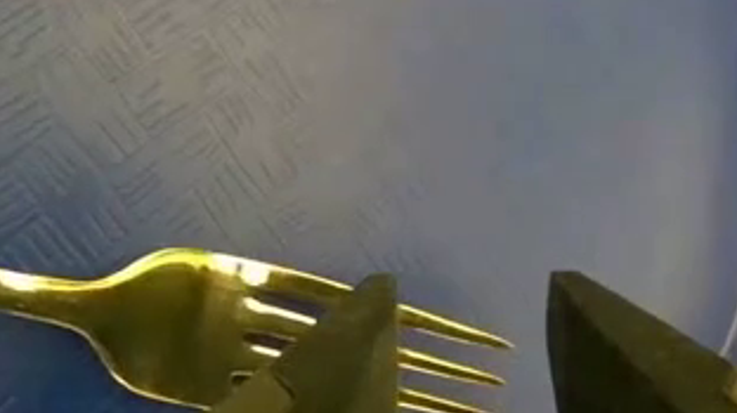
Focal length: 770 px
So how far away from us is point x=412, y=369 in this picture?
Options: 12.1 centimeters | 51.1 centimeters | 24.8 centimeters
12.1 centimeters

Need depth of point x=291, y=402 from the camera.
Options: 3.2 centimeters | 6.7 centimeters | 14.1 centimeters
6.7 centimeters

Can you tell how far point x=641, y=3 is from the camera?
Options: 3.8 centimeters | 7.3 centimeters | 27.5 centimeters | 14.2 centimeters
14.2 centimeters

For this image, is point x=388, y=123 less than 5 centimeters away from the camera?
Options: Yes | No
No

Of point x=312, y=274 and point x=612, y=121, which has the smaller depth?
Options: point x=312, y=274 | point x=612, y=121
point x=312, y=274

